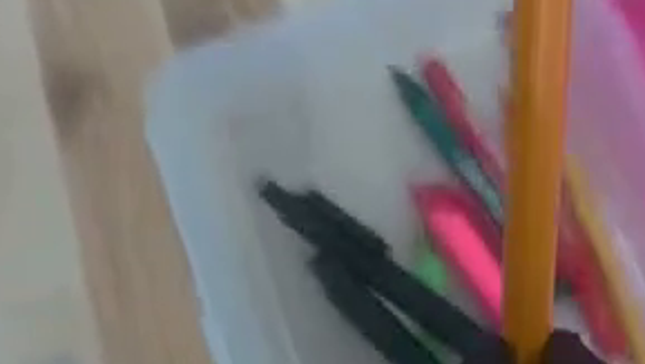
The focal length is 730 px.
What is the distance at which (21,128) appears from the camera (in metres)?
0.25

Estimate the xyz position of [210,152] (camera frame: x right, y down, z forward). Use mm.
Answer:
(-32, -8, 230)

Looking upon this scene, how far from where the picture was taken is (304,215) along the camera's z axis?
0.21 metres

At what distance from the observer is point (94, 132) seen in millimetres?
249

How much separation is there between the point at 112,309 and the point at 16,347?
0.03 m

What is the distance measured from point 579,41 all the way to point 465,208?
61 millimetres

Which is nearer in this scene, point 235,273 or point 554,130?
point 554,130

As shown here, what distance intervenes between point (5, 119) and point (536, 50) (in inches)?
8.21

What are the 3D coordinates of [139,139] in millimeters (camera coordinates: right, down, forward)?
(-57, -13, 246)

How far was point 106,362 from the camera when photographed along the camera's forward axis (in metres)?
0.23

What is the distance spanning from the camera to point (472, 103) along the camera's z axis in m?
0.23

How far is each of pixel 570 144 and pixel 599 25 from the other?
0.121 ft

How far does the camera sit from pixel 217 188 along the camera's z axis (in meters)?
0.23

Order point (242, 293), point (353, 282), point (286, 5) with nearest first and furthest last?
point (353, 282) → point (242, 293) → point (286, 5)

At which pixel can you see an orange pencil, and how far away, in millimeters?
(536, 101), 90 millimeters

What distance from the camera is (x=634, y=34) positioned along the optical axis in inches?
8.98

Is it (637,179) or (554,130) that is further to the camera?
(637,179)

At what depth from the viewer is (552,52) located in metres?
0.09
